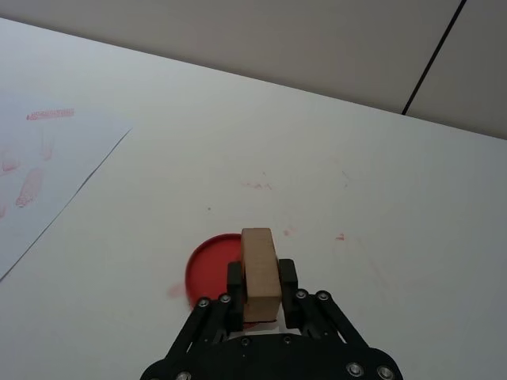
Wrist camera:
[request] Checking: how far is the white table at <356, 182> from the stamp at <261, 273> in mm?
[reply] 166 millimetres
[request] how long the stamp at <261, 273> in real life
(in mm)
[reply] 50 millimetres
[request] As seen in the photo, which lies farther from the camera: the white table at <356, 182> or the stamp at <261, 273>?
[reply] the white table
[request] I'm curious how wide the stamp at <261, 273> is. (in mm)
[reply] 18 millimetres
